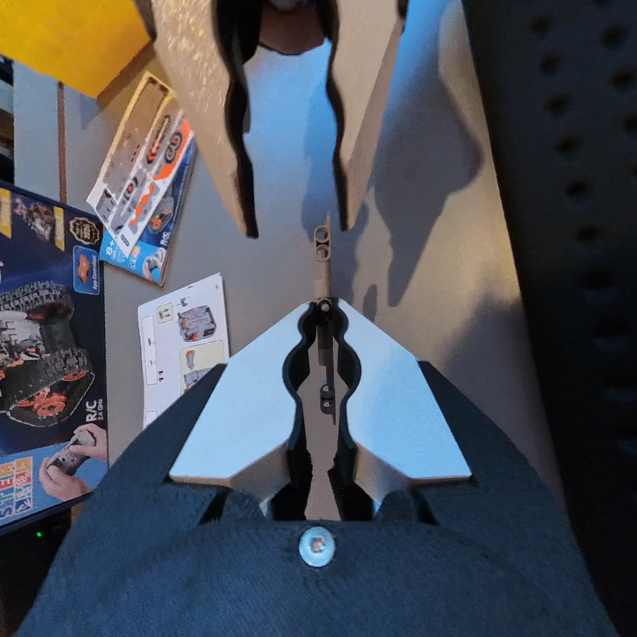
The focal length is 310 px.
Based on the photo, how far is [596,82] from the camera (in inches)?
5.52

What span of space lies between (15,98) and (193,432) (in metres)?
0.807

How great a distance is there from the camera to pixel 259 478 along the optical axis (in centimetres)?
6.7

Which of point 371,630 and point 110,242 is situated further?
point 110,242

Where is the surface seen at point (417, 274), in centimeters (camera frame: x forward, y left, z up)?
(19.3, -6.2, 2.7)

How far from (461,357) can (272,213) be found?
7.11 inches

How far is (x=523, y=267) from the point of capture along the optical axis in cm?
15.4

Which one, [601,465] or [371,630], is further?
[601,465]

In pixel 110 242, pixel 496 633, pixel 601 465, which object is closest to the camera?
pixel 496 633

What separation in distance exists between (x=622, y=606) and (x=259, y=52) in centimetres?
42.2

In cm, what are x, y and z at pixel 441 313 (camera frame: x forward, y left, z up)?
(18.4, -7.4, 0.2)

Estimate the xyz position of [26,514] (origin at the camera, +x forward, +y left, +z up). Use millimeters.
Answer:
(281, 267, -181)

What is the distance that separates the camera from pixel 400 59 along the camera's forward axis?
0.695 feet

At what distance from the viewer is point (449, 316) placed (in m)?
0.181

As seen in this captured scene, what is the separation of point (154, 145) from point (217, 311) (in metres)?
0.206

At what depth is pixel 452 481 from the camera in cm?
6.1

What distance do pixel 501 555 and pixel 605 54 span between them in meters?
0.206

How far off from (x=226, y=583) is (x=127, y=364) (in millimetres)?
357

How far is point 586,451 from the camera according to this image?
130mm

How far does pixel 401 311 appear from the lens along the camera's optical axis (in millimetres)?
196

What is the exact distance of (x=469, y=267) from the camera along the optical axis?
0.179 metres

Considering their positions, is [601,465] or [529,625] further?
[601,465]

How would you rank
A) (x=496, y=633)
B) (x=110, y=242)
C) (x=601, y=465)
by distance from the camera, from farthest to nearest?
(x=110, y=242), (x=601, y=465), (x=496, y=633)
